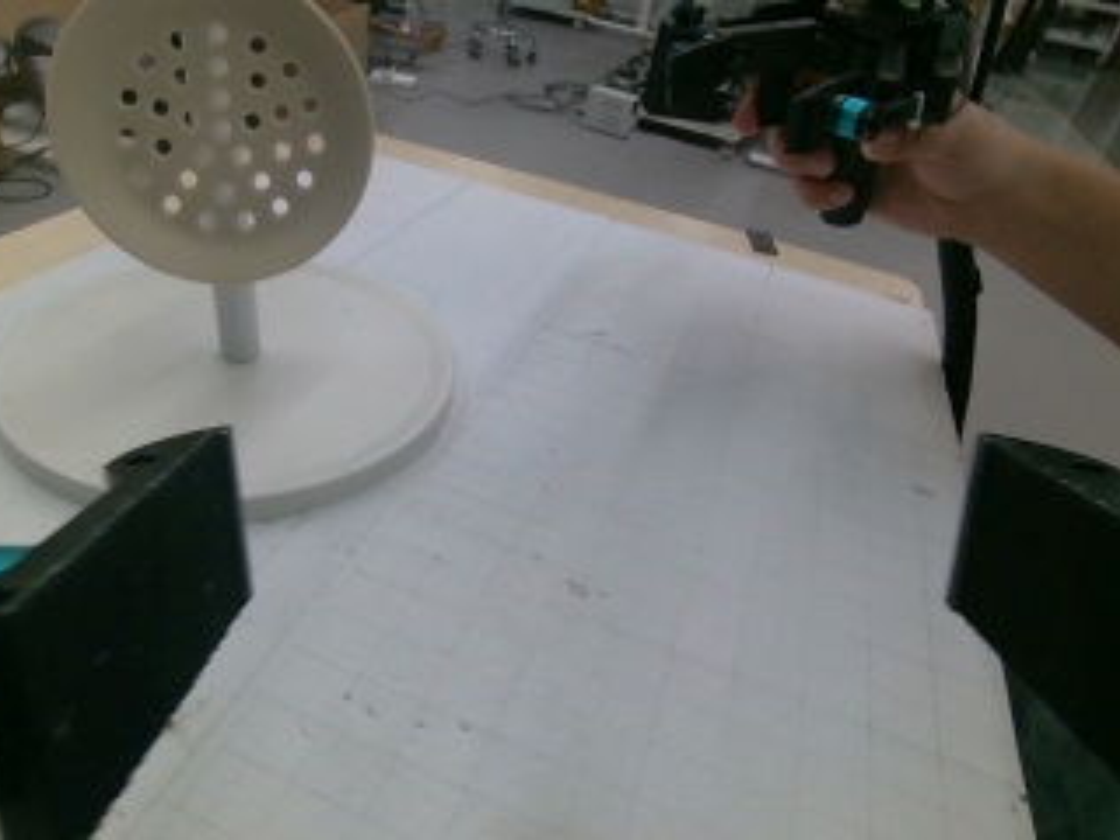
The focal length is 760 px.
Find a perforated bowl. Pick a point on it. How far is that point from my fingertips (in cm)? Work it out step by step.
Where the fingertips would meet: pixel (586, 470), depth ≈ 11.4 cm
Perforated bowl: pixel (208, 110), depth ≈ 28.3 cm
Ahead = object depth - fingertip depth = 28.3 - 11.4 = 16.9 cm
Right of the fingertips ≈ -12.7 cm
Down from the fingertips ≈ -12.4 cm
Total distance = √(ahead² + right² + down²) = √(16.9² + (-12.7)² + (-12.4)²) = 24.5 cm
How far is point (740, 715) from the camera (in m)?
0.262
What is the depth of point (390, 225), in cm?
53.9
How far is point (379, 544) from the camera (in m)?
0.300
